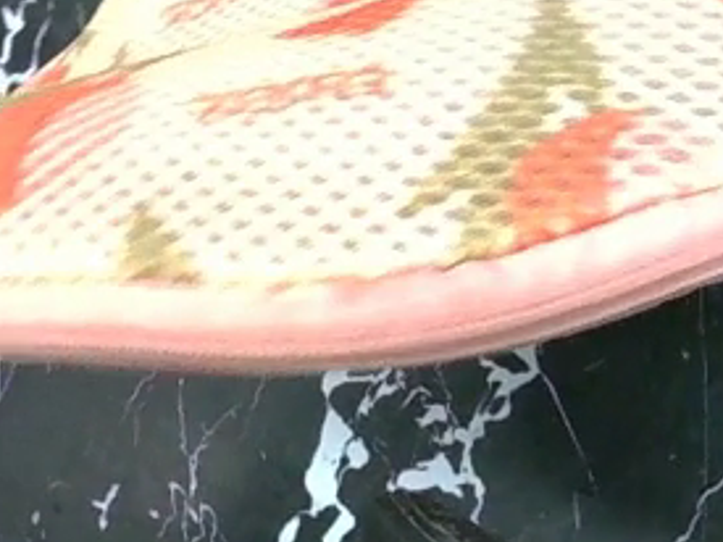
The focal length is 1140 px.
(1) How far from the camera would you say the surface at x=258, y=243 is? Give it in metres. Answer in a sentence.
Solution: The range from the camera to the surface at x=258, y=243 is 0.127 m.
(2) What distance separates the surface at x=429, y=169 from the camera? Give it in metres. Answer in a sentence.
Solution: The surface at x=429, y=169 lies at roughly 0.129 m from the camera.
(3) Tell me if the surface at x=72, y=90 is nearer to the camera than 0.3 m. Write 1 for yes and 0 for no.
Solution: 1
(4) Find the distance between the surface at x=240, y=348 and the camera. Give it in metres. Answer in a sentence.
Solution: The surface at x=240, y=348 is at a depth of 0.125 m.
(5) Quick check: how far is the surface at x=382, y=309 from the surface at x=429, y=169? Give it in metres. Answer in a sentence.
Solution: Going straight from the surface at x=382, y=309 to the surface at x=429, y=169 covers 0.017 m.
